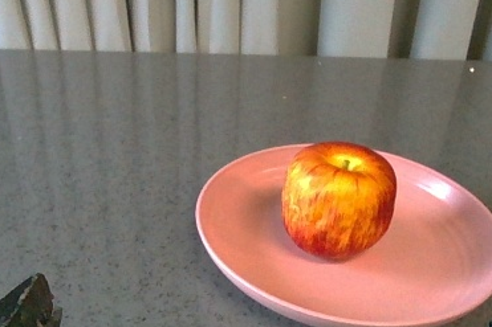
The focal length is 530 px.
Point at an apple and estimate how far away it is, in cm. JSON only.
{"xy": [340, 189], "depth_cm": 30.3}
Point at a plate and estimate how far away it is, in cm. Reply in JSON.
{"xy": [436, 265], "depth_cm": 33.3}
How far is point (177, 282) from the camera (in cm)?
32.5
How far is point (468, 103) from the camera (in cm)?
59.6
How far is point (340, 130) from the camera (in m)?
0.527
